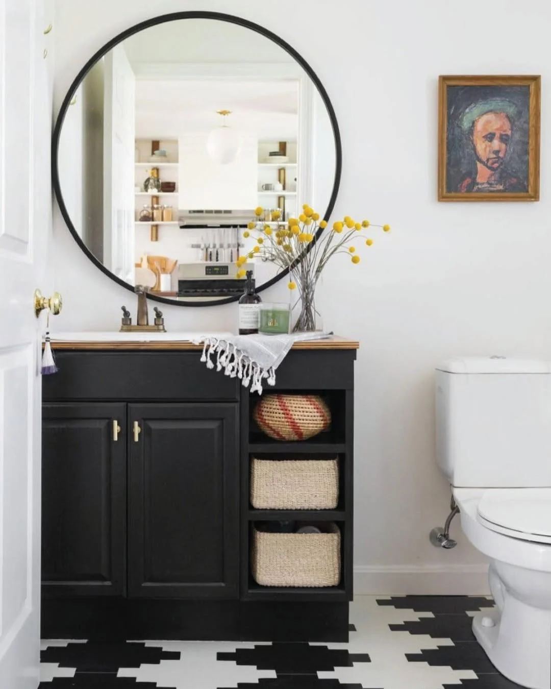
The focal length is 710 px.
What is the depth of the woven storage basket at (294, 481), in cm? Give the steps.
Opposite edges: (249, 483), (339, 484)
Physical span ≈ 25.9 cm
Span in pixels = √((339 - 249)² + (484 - 483)²) = 90 px
Distance from the camera = focal length · physical span / span in pixels = 710 · 25.9 / 90 = 204.3 cm
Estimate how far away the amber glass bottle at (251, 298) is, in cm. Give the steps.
Opposite edges: (249, 269), (249, 334)
Physical span ≈ 20.4 cm
Span in pixels = 334 - 269 = 65 px
Distance from the camera = focal length · physical span / span in pixels = 710 · 20.4 / 65 = 222.8 cm
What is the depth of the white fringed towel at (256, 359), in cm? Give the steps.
Opposite edges: (201, 340), (328, 337)
Physical span ≈ 35.2 cm
Span in pixels = √((328 - 201)² + (340 - 337)²) = 127 px
Distance from the camera = focal length · physical span / span in pixels = 710 · 35.2 / 127 = 196.8 cm
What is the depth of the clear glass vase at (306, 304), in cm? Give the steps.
Opposite edges: (308, 270), (303, 332)
Physical span ≈ 21.0 cm
Span in pixels = √((308 - 303)² + (332 - 270)²) = 62 px
Distance from the camera = focal length · physical span / span in pixels = 710 · 21.0 / 62 = 240.5 cm
